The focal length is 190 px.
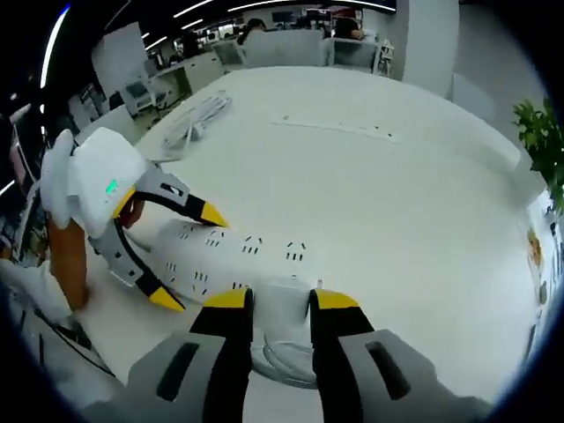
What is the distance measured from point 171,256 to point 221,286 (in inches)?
2.96

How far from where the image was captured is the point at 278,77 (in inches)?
23.09

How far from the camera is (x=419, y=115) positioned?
1.240ft

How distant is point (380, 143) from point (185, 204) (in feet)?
1.11

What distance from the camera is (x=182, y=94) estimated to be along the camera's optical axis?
2.49m

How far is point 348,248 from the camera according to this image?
0.20m

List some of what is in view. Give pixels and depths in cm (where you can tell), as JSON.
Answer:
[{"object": "charger", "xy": [282, 319]}, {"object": "strip", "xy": [264, 251], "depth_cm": 18.4}]

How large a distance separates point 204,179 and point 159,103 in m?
3.05

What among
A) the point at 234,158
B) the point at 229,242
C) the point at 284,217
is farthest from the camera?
the point at 234,158

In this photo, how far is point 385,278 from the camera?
6.84 inches

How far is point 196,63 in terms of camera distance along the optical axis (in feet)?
6.29

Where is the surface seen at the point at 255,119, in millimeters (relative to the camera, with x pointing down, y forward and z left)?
(-210, 390, 60)

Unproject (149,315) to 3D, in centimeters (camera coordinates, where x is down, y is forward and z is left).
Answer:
(13.7, 17.0, 17.3)

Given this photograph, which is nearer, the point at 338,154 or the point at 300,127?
the point at 338,154

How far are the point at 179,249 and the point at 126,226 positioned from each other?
0.07 meters

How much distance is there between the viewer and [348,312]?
74mm

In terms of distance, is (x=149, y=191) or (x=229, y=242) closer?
(x=149, y=191)

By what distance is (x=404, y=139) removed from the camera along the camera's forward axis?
30.7 centimetres
